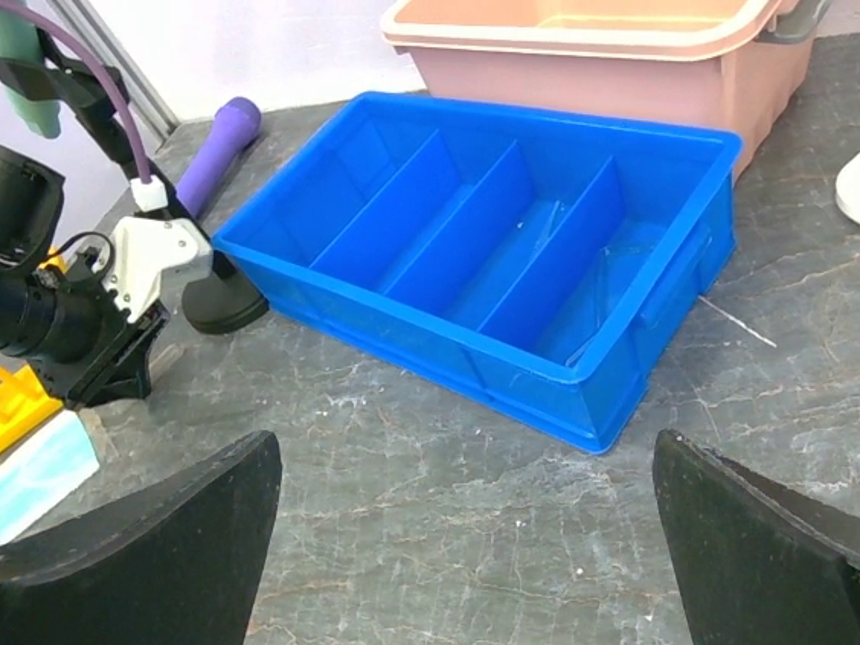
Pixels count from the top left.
> How much is the width of the blue divided tray at 496,240? In cm, please. Roughly is fine.
20cm
> Depth estimate for the blue divided tray at 496,240, please. In cm, please. Roughly is fine.
52cm
> Tell me how far it is between the blue divided tray at 496,240 and the yellow holed tube rack at 2,415. In cm, please. Roughly is fine.
47cm
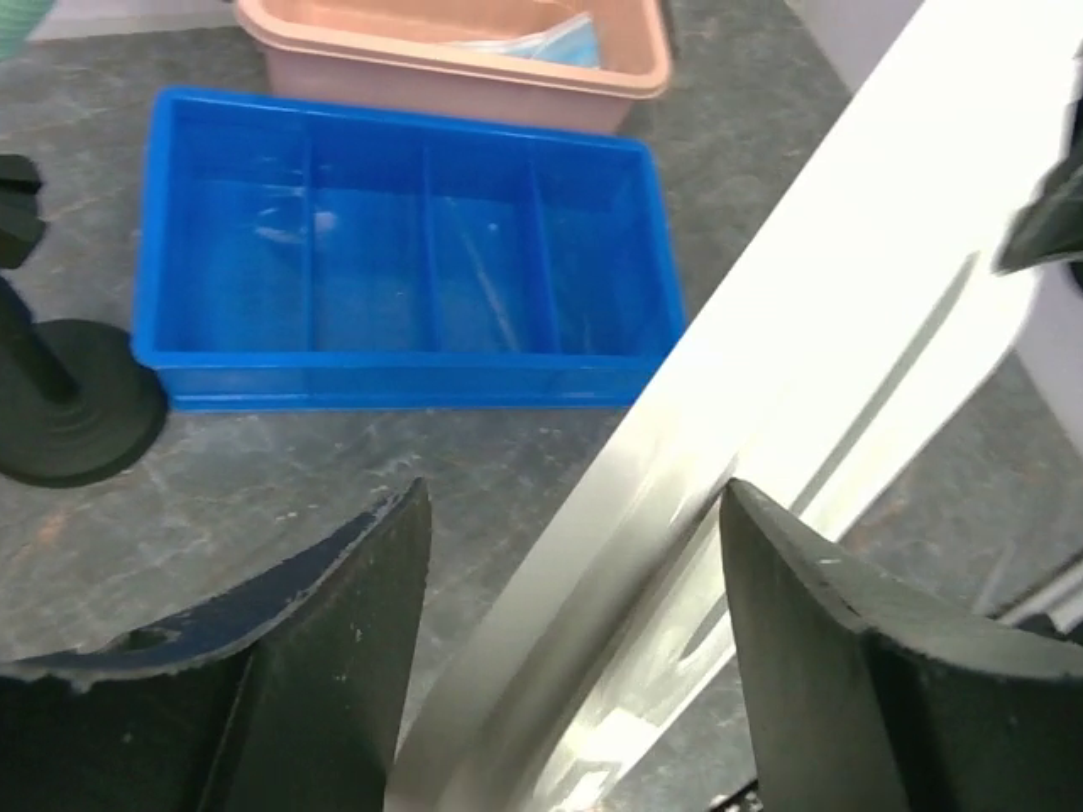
> Depth estimate for the blue divided tray at 401,261, please. In cm, please. Roughly is fine.
56cm
> Tell me how far it is between the blue divided tray at 401,261 and the black clamp stand at 63,401. In cm, please. Roughly is fine.
24cm
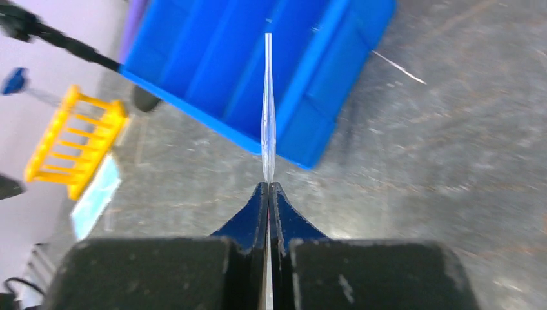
> Depth estimate for the yellow rack at 75,177, please. In cm, please. Roughly is fine.
60cm
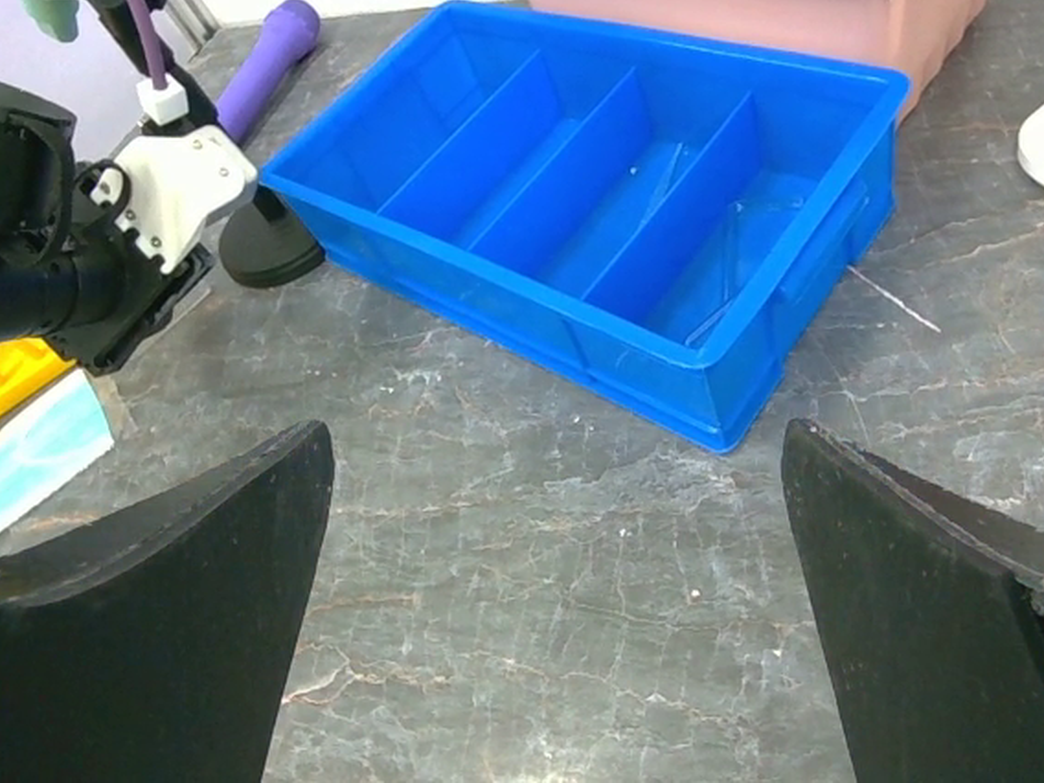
> Depth estimate for the blue divided tray at 603,184, please. In cm, please. Roughly is fine.
51cm
